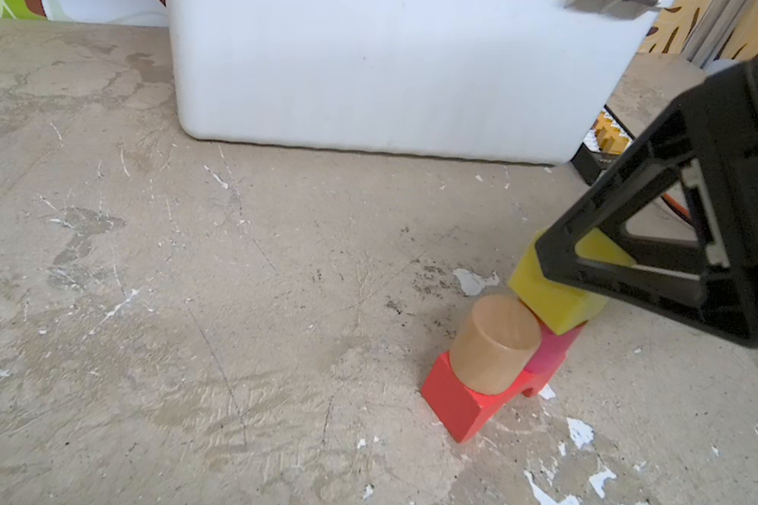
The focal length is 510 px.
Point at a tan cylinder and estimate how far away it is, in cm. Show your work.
Position in the image: (498, 340)
Edges: (464, 384), (522, 303)
Size in pixels = sqrt((522 - 464)**2 + (384 - 303)**2) = 100 px
Real size ~ 4.0 cm
Depth = focal length * real size / size in pixels = 510 * 4.0 / 100 = 20.4 cm
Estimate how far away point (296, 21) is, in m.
0.298
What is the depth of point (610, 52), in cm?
35.0
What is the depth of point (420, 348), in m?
0.269
